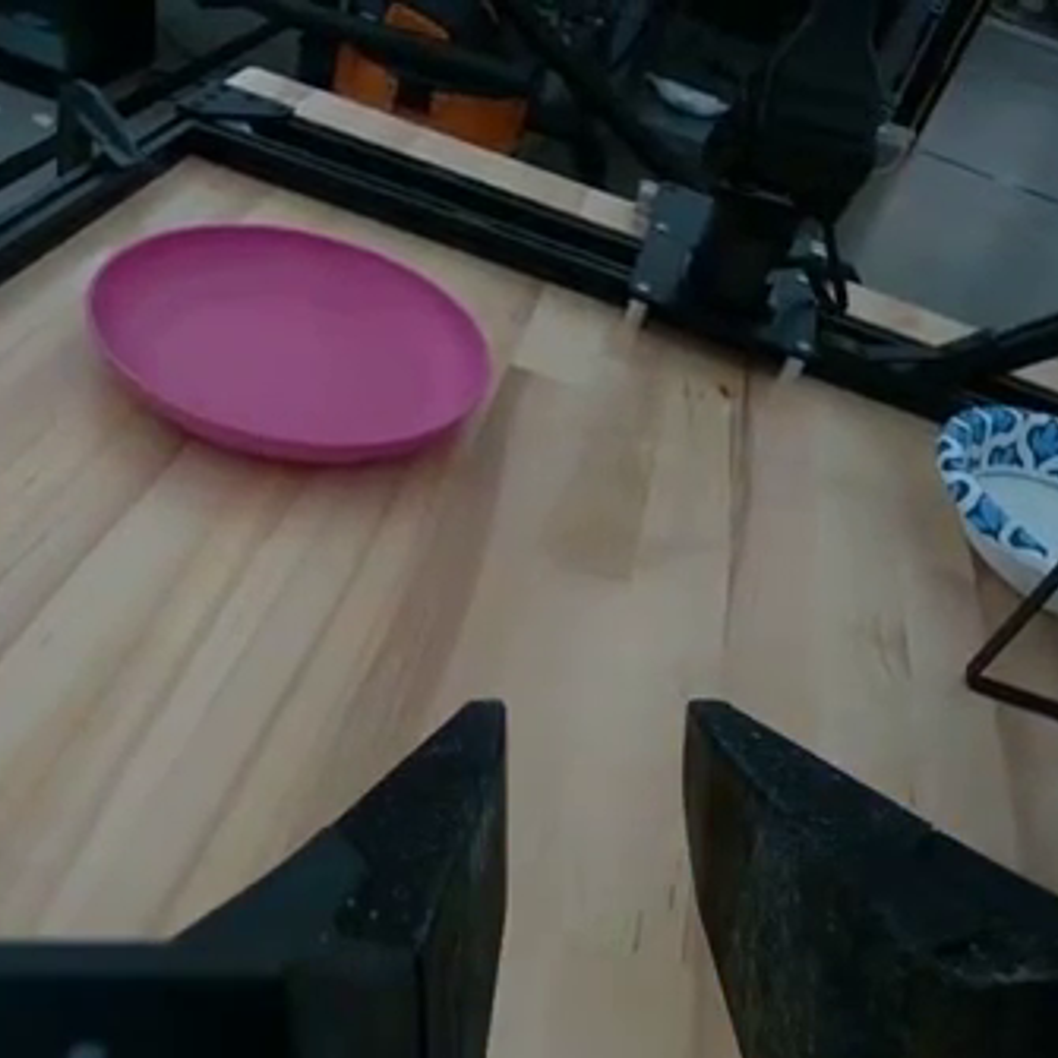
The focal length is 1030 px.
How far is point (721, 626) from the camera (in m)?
0.470
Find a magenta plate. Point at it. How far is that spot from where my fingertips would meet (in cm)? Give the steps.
Where the fingertips would meet: pixel (613, 758), depth ≈ 11.0 cm
Magenta plate: pixel (304, 352), depth ≈ 52.9 cm
Ahead = object depth − fingertip depth = 52.9 − 11.0 = 41.9 cm
Right of the fingertips ≈ -12.0 cm
Down from the fingertips ≈ -13.7 cm
Straight-line distance = √(ahead² + right² + down²) = √(41.9² + (-12.0)² + (-13.7)²) = 45.7 cm
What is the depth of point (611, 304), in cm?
67.1
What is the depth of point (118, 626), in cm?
37.5
